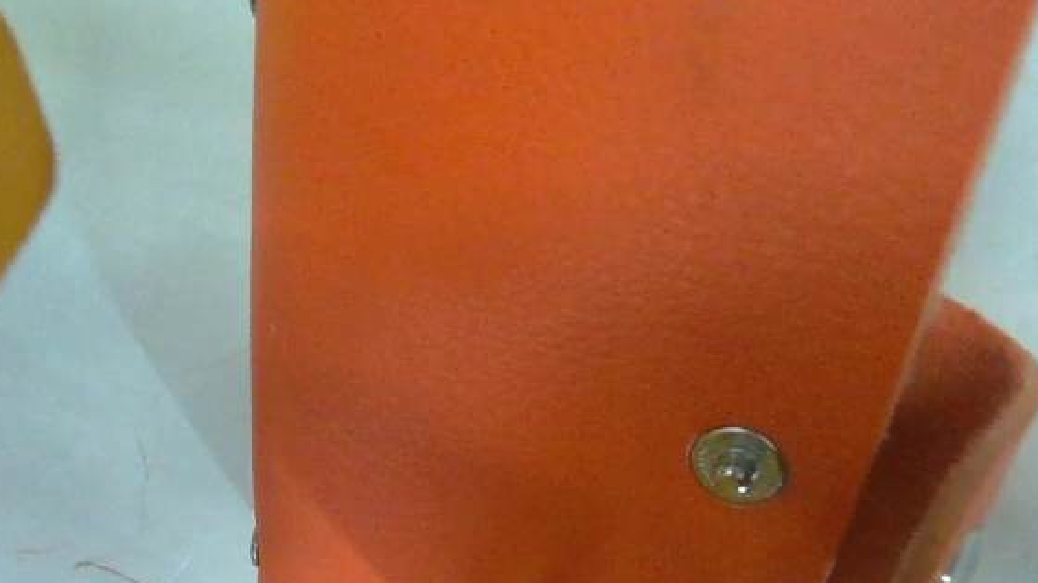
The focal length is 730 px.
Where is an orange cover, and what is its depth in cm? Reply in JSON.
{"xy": [595, 212], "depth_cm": 6.8}
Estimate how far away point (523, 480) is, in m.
0.081
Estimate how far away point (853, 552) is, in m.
0.080
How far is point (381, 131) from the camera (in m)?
0.074
